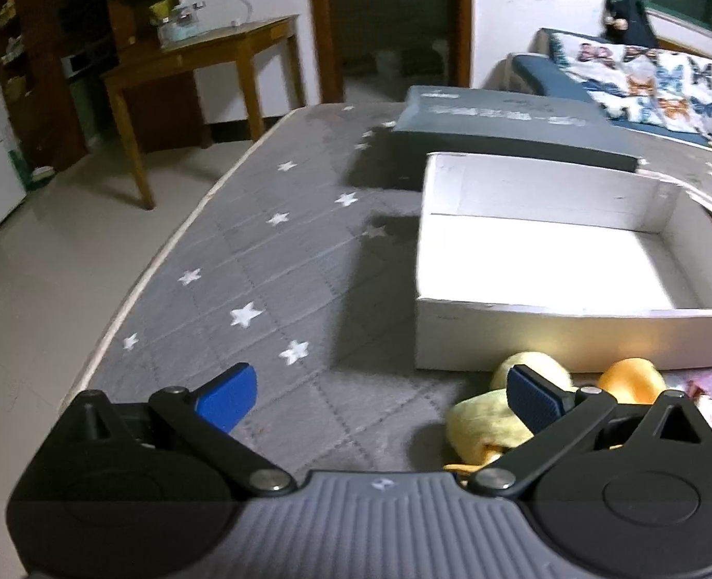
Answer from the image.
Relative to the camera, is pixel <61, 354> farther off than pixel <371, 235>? Yep.
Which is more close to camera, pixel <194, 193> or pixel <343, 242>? Pixel <343, 242>.
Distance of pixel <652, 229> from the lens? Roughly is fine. 32 centimetres.
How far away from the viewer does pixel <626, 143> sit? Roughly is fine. 34 centimetres.
